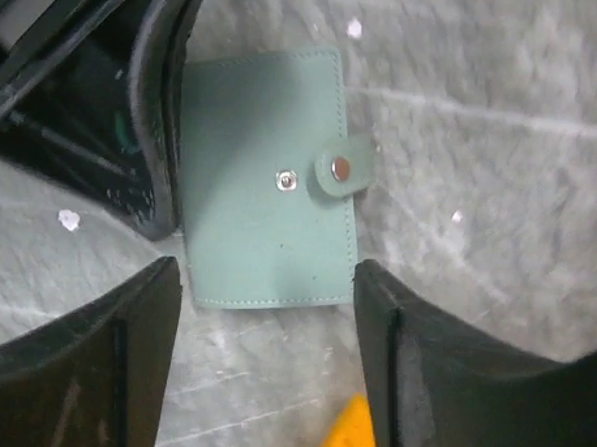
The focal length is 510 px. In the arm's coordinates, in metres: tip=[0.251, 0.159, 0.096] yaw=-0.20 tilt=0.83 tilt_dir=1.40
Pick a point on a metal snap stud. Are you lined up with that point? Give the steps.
Metal snap stud: pixel (286, 177)
Going straight down, the gripper lands at: (284, 238)
Offset right in the picture ≈ 0.001 m
Offset up in the picture ≈ 0.025 m
Picture right, in the arm's axes = (cos(yaw), sin(yaw)) = (cos(-0.20), sin(-0.20)) = (0.980, -0.199)
Picture up, in the arm's axes = (-sin(yaw), cos(yaw)) = (0.199, 0.980)
Move = offset right × picture right + offset up × picture up = 0.001 × (0.980, -0.199) + 0.025 × (0.199, 0.980) = (0.006, 0.024) m
Target = tip + move = (0.251, 0.159) + (0.006, 0.024) = (0.257, 0.183) m
Distance to move = √(0.006² + 0.024²) = 0.025 m
Lined up (within 0.02 m)? 0.025 ≥ 0.02, so no
